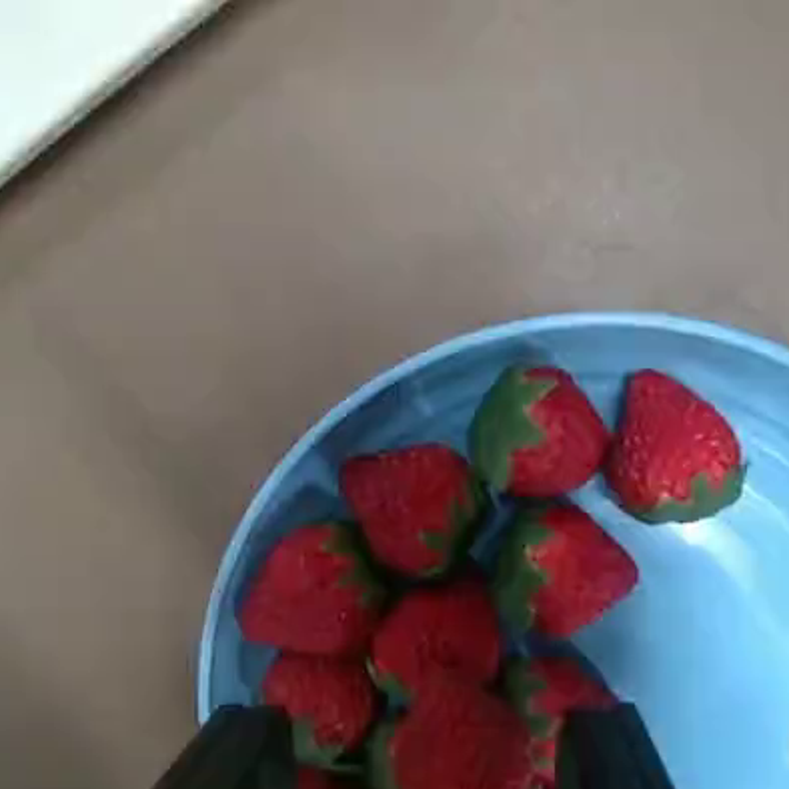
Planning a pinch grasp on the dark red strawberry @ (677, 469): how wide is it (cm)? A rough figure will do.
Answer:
The dark red strawberry @ (677, 469): about 3 centimetres.
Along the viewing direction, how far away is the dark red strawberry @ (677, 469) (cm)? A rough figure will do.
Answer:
It's 17 centimetres away.
